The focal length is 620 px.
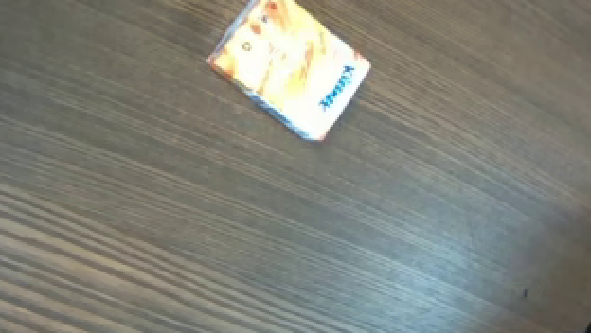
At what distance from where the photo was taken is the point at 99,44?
1.023 feet

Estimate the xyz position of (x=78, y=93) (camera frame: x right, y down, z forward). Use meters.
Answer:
(-0.112, -0.038, 0.311)

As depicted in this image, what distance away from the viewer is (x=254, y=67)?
31.6 centimetres

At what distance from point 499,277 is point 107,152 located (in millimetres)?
271

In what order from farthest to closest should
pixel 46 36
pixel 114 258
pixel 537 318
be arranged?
pixel 537 318 > pixel 114 258 > pixel 46 36

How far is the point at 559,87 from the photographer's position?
1.406ft

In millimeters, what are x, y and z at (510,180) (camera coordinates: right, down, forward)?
(144, 9, 420)

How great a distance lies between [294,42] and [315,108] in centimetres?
3.8

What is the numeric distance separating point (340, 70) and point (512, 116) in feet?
0.483

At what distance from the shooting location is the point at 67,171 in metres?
0.313

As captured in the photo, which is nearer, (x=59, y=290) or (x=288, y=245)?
(x=59, y=290)

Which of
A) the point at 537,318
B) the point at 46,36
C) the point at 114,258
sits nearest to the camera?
the point at 46,36

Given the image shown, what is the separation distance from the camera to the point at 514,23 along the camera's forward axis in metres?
0.409

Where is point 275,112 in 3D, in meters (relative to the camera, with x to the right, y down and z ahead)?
(-0.011, -0.029, 0.328)

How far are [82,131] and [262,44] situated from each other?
0.103 meters

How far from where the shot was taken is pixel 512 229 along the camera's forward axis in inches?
16.71

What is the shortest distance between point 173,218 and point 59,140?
73 millimetres

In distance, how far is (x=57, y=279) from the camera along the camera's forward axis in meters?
0.317

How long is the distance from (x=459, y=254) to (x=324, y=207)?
10.4 centimetres

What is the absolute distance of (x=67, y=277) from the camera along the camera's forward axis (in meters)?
0.319

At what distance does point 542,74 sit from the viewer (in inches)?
16.61

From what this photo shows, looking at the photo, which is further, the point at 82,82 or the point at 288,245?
the point at 288,245

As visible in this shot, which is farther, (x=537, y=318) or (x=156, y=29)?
(x=537, y=318)
